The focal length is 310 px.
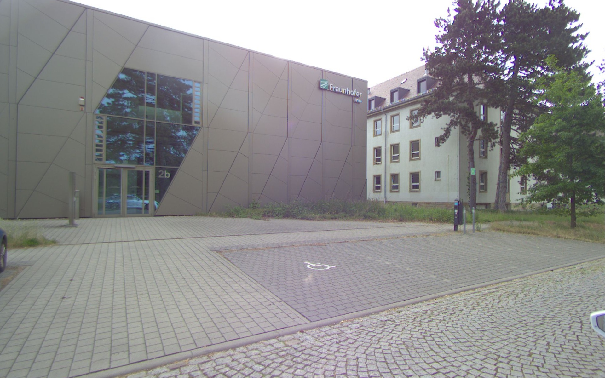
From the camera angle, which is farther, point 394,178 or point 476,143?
point 394,178

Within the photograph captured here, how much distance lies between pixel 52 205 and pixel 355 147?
18.6 meters

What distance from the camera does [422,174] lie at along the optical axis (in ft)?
111

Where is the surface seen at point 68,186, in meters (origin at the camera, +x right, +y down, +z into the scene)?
(-9.01, -0.20, 11.84)

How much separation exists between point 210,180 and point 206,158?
4.06ft

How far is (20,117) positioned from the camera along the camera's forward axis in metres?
13.8

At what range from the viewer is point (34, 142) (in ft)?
45.9

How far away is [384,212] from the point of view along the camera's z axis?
18.3 metres

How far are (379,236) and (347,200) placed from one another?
26.9 feet

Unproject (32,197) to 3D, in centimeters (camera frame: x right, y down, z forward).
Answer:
(-1225, 29, 1395)

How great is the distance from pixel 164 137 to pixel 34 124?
21.9 metres

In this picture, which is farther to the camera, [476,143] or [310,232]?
[476,143]

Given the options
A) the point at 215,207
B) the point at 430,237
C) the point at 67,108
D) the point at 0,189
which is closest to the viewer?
the point at 430,237

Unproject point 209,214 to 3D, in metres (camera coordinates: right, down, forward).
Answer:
(-5.18, 1.23, 16.80)

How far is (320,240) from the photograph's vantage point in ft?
33.1

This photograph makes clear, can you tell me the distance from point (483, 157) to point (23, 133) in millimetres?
36615

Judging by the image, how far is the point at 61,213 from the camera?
47.5ft

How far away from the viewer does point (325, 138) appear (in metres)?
22.3

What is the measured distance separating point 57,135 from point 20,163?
6.02 feet

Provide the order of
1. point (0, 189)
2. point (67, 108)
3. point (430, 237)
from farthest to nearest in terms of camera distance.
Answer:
point (67, 108), point (0, 189), point (430, 237)

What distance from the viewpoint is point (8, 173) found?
44.4 ft

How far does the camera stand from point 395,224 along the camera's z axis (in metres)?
15.0

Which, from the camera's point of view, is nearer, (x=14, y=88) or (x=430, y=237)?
(x=430, y=237)
